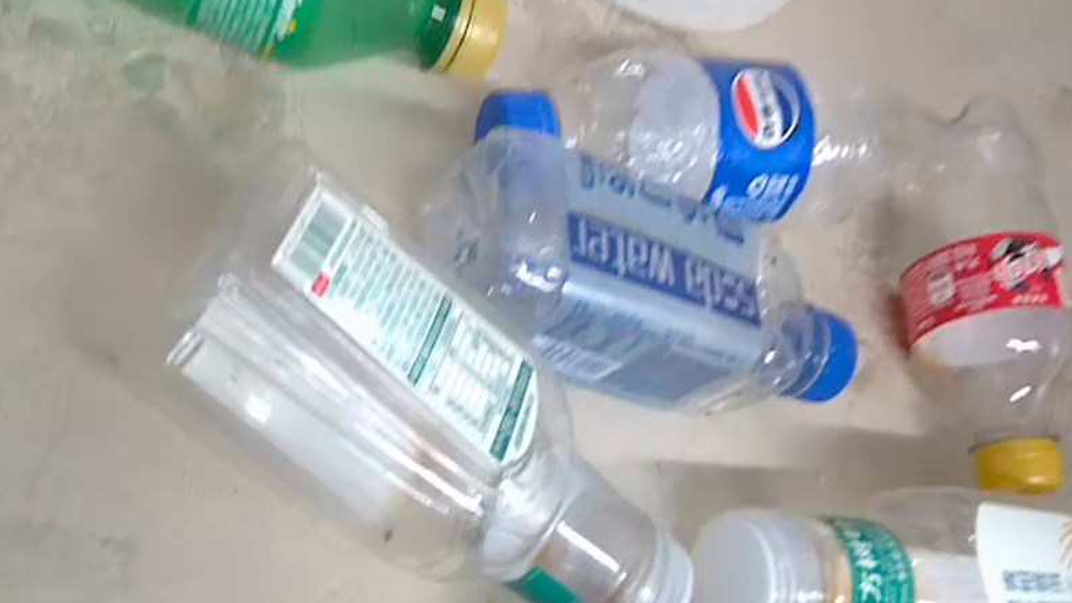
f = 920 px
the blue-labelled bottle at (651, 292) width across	6.2 cm.
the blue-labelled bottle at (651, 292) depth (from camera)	26.7 cm.
